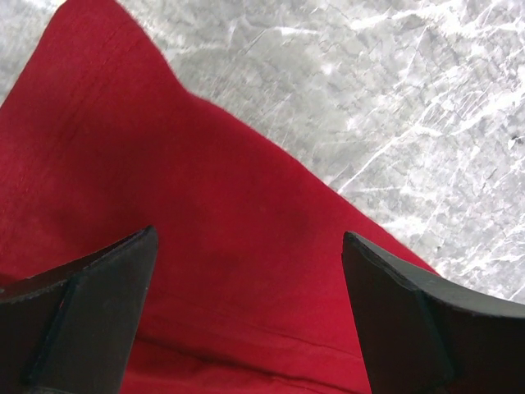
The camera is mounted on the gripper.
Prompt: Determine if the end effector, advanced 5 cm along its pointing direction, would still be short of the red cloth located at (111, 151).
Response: Nope

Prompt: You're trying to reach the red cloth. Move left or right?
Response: left

